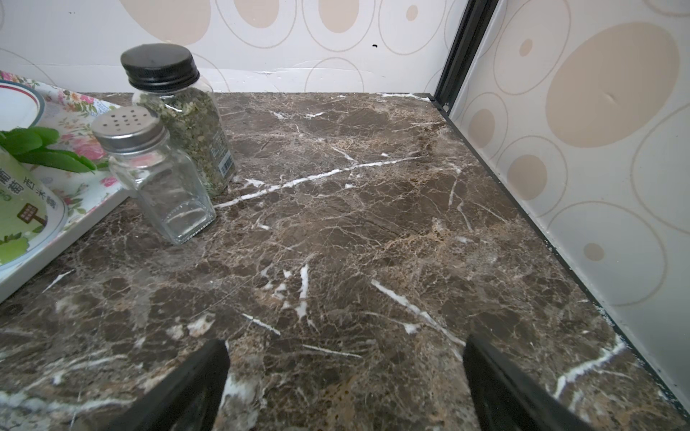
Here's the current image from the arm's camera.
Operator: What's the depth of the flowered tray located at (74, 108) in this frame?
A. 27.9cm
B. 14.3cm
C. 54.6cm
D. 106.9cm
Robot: A. 27.9cm
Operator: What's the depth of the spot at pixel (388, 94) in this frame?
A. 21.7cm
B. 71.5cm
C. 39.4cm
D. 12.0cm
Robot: C. 39.4cm
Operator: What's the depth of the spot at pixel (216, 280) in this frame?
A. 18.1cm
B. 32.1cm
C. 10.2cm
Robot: A. 18.1cm
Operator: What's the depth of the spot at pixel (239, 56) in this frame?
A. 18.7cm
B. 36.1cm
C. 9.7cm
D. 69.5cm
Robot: B. 36.1cm
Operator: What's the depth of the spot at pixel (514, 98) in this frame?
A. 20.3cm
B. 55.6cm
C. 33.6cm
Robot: C. 33.6cm
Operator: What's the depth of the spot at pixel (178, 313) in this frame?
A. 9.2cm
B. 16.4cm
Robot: B. 16.4cm
